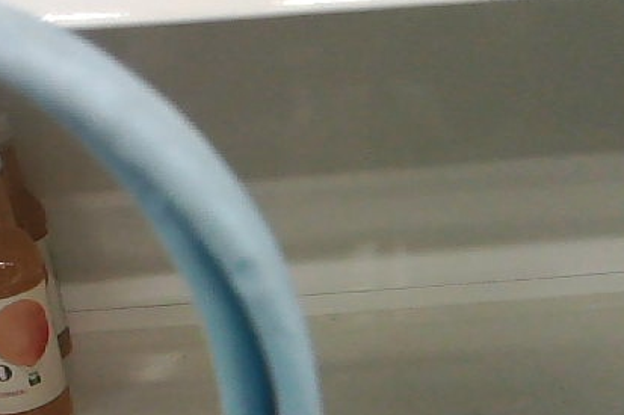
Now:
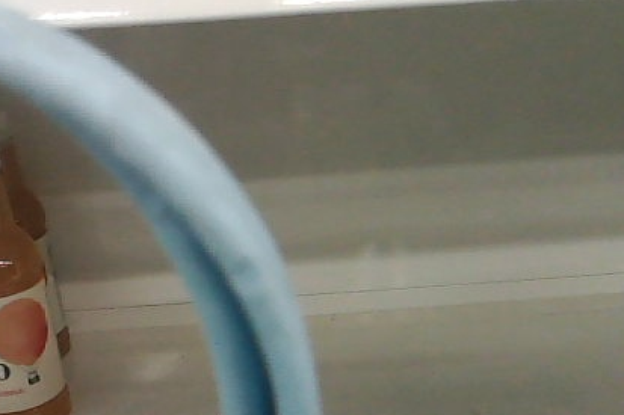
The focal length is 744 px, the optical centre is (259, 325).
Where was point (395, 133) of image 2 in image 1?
[395, 133]
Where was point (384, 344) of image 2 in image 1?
[385, 344]
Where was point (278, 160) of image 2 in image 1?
[279, 160]
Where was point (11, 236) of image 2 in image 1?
[11, 237]
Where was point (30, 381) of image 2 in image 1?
[31, 382]
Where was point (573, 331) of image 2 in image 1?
[574, 330]
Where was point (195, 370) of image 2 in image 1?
[196, 370]
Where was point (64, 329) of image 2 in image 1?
[65, 330]
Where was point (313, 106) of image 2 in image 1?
[313, 106]
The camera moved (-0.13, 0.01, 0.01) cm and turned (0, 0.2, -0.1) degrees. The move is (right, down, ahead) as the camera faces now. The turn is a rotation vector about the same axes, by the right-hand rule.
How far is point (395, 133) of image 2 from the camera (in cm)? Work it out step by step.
In image 1: (395, 133)
Lens distortion: small
With the camera's turn undone = (395, 133) rotated by (0, -0.2, 0.1) degrees = (393, 133)
Disparity in x = 393 - 395 = -2 px, too small to triangulate
Estimated depth ≈ 59.3 cm
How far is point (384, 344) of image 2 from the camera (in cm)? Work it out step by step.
In image 1: (385, 344)
Lens distortion: small
With the camera's turn undone = (385, 344) rotated by (0, -0.2, 0.1) degrees = (382, 344)
Disparity in x = 382 - 384 = -2 px, too small to triangulate
Estimated depth ≈ 57.8 cm
